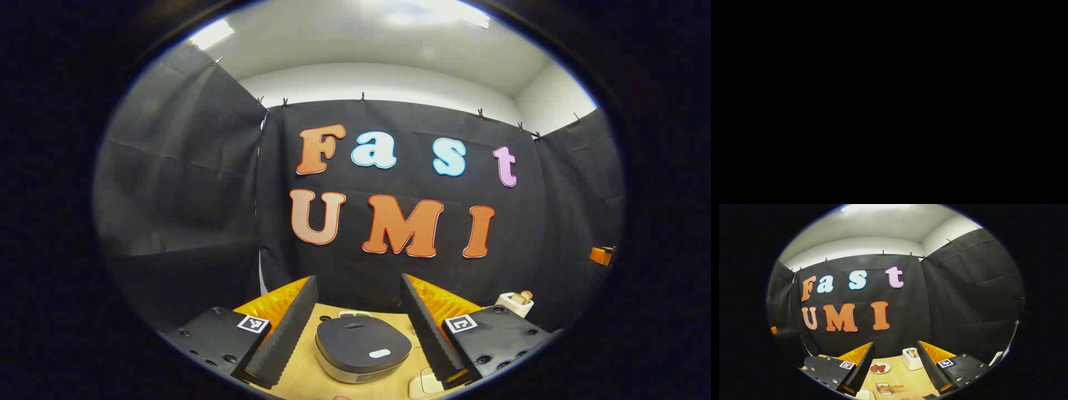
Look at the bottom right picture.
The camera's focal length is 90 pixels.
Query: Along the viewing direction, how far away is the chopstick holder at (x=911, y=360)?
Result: Approx. 47.7 centimetres
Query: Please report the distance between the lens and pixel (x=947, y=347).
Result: Approx. 65.8 centimetres
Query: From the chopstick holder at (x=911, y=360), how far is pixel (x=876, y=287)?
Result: Approx. 76.9 centimetres
